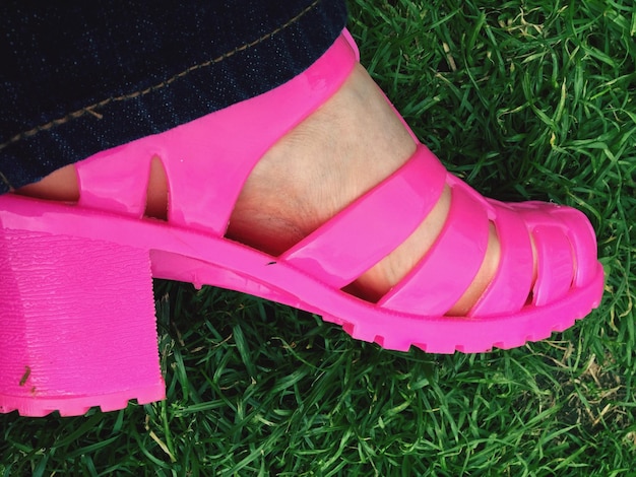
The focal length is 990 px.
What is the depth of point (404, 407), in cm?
47.1
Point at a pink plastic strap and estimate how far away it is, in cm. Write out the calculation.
Position in the image: (211, 149)
Opposite edges: (83, 204), (354, 64)
Apparent size = √((354 − 83)² + (204 − 64)²) = 305 px
Physical size ≈ 11.3 cm
Depth = focal length × physical size / apparent size = 990 × 11.3 / 305 = 36.7 cm
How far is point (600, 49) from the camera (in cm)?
48.2
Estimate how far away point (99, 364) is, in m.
0.387
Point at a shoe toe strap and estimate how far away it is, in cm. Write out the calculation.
Position in the image: (371, 222)
Opposite edges: (310, 273), (442, 167)
Apparent size = √((442 − 310)² + (273 − 167)²) = 169 px
Physical size ≈ 6.8 cm
Depth = focal length × physical size / apparent size = 990 × 6.8 / 169 = 39.8 cm
